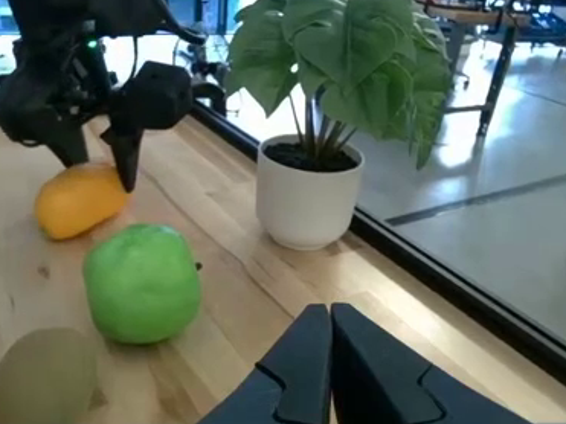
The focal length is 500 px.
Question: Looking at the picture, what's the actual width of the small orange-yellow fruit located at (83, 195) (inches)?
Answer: ~2.2 inches

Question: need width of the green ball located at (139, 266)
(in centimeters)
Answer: ~6.7 centimeters

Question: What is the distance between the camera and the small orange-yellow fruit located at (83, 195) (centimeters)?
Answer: ~42.6 centimeters

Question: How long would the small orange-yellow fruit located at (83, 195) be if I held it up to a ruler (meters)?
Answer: ~0.077 meters

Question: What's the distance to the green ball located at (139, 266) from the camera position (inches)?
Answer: ~11.8 inches

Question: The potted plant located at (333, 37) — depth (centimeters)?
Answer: ~31.8 centimeters

